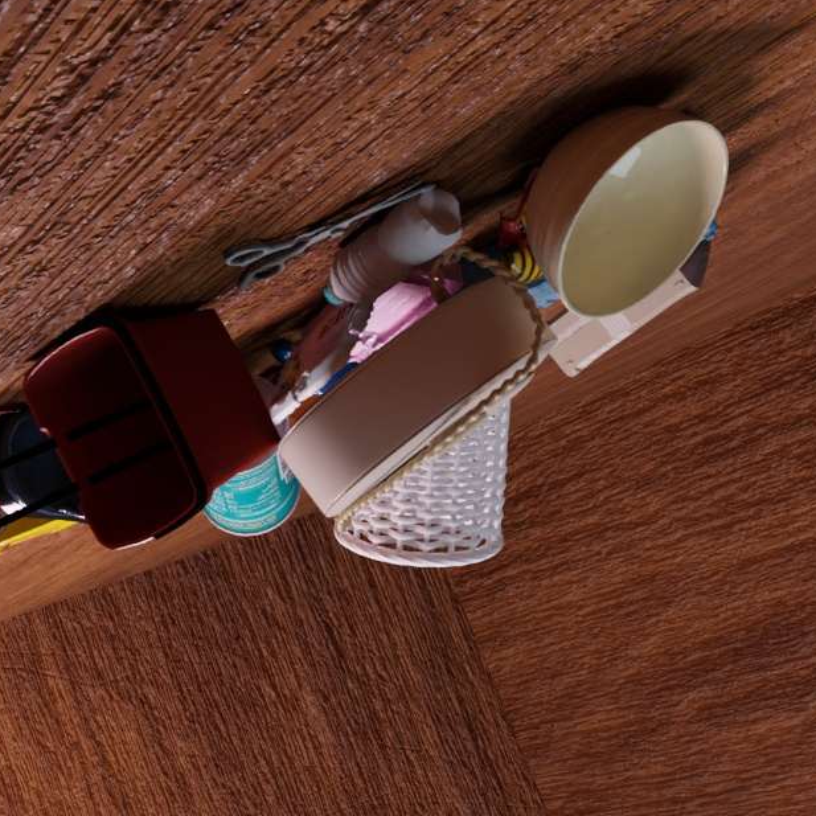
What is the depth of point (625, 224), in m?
0.781
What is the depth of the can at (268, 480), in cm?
111.1
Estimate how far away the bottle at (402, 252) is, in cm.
84.3
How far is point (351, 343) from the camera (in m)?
0.931
